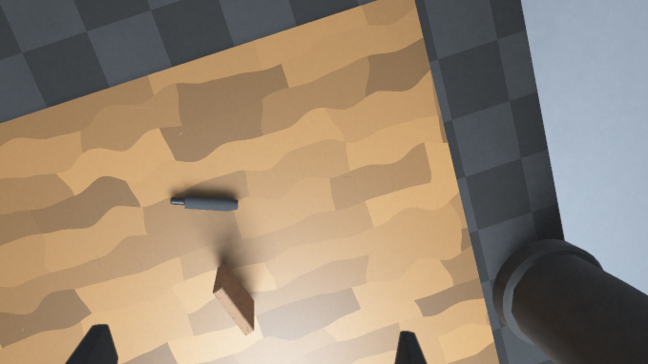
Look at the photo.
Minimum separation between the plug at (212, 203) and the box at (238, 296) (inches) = 1.7 inches
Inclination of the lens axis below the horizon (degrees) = 77 degrees
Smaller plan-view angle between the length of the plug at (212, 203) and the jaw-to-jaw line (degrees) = 4 degrees
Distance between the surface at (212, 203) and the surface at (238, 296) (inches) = 2.9 inches
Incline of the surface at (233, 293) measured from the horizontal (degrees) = 89 degrees
